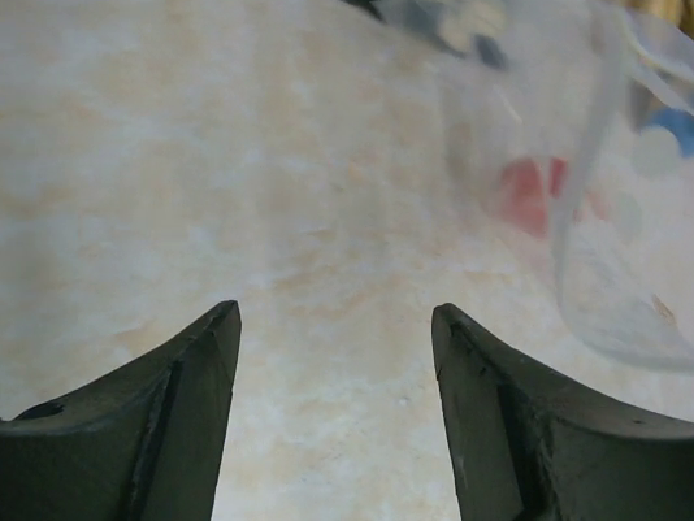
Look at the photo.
is the spot at pixel <380, 228> closer than 20 centimetres to the camera
a: Yes
b: No
b
Depth reading at the spot at pixel <386, 365>?
a: 19 centimetres
b: 40 centimetres
b
the camera and the spot at pixel <27, 190> less than 10 centimetres apart?
a: No
b: Yes
a
Tell me the distance from the viewpoint to the spot at pixel <355, 134>.
a: 21 centimetres
b: 77 centimetres
c: 148 centimetres
d: 40 centimetres
d
Kindly provide the distance between the spot at pixel <154, 417> and the spot at pixel <382, 357>.
a: 33 centimetres
b: 94 centimetres
c: 160 centimetres
d: 56 centimetres
a
checking depth order, the spot at pixel <154, 417> or the spot at pixel <437, 92> nearer the camera?
a: the spot at pixel <154, 417>
b: the spot at pixel <437, 92>
a
